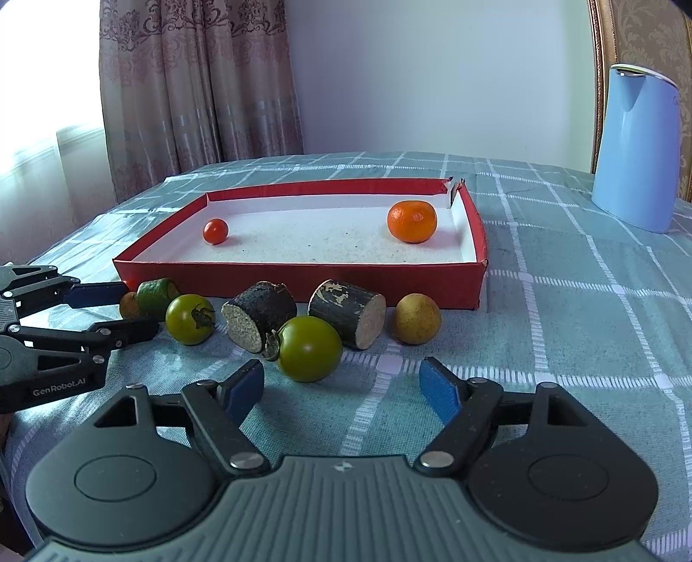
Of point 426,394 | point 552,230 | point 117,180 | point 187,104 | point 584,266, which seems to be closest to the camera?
point 426,394

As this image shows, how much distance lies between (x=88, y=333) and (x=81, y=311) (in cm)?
13.4

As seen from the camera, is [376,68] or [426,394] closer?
[426,394]

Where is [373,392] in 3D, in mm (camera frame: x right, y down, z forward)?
(15, 51, 152)

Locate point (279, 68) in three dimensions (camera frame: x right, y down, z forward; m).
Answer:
(-0.280, -0.977, 1.182)

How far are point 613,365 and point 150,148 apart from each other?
48.65 inches

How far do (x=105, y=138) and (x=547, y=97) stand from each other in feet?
4.55

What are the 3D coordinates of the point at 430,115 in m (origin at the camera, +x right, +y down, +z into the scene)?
(0.318, -0.626, 1.028)

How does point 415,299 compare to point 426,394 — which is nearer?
point 426,394

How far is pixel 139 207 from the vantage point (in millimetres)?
535

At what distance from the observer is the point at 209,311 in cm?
19.6

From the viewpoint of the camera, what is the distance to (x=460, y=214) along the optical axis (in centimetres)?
29.8

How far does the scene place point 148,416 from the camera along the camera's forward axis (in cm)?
6.8

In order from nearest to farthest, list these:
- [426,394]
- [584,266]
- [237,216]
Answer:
[426,394]
[584,266]
[237,216]

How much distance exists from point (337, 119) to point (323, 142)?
0.14m

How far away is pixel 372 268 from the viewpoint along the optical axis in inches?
7.71

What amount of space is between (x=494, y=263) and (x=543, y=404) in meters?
0.20

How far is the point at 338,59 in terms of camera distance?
3.536 ft

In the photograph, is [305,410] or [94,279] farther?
[94,279]

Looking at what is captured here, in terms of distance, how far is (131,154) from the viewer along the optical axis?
32.60 inches

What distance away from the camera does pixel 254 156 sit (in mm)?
1275

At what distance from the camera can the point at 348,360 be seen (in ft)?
0.58

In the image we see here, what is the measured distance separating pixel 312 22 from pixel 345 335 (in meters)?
1.43
